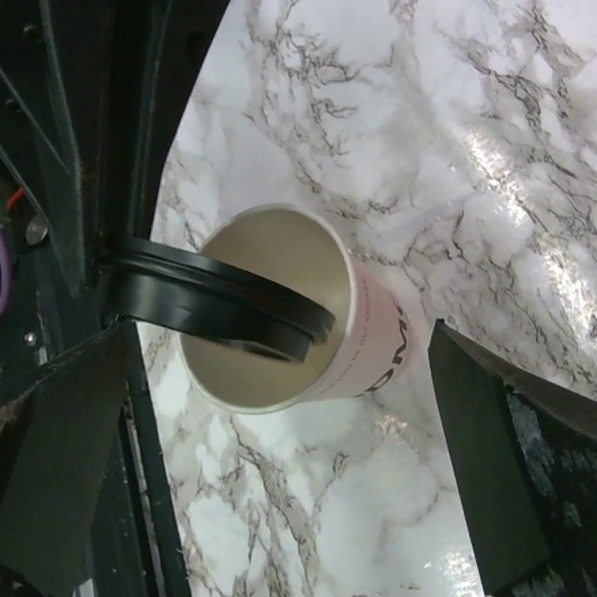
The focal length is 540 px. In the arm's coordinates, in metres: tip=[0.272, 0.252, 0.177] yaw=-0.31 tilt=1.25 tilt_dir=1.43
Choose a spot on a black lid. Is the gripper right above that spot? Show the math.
Black lid: pixel (193, 294)
Going straight down, the gripper lands at: (291, 349)
Offset right in the image ≈ -0.017 m
Offset up in the image ≈ 0.013 m
Image right, in the arm's axes = (cos(yaw), sin(yaw)) = (cos(-0.31), sin(-0.31)) = (0.952, -0.305)
Image up, in the arm's axes = (-sin(yaw), cos(yaw)) = (0.305, 0.952)
Move = offset right × image right + offset up × image up = -0.017 × (0.952, -0.305) + 0.013 × (0.305, 0.952) = (-0.012, 0.018) m
Target = tip + move = (0.272, 0.252) + (-0.012, 0.018) = (0.260, 0.270) m
Length of the move = √((-0.012)² + 0.018²) = 0.022 m
Lined up (within 0.02 m)? 0.022 ≥ 0.02, so no
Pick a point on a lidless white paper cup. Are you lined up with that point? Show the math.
Lidless white paper cup: pixel (284, 244)
Going straight down, the gripper lands at: (291, 349)
Offset right in the image ≈ -0.033 m
Offset up in the image ≈ 0.059 m
Image right, in the arm's axes = (cos(yaw), sin(yaw)) = (cos(-0.31), sin(-0.31)) = (0.952, -0.305)
Image up, in the arm's axes = (-sin(yaw), cos(yaw)) = (0.305, 0.952)
Move = offset right × image right + offset up × image up = -0.033 × (0.952, -0.305) + 0.059 × (0.305, 0.952) = (-0.013, 0.066) m
Target = tip + move = (0.272, 0.252) + (-0.013, 0.066) = (0.259, 0.318) m
Length of the move = √((-0.013)² + 0.066²) = 0.067 m
Lined up (within 0.02 m)? 0.067 ≥ 0.02, so no
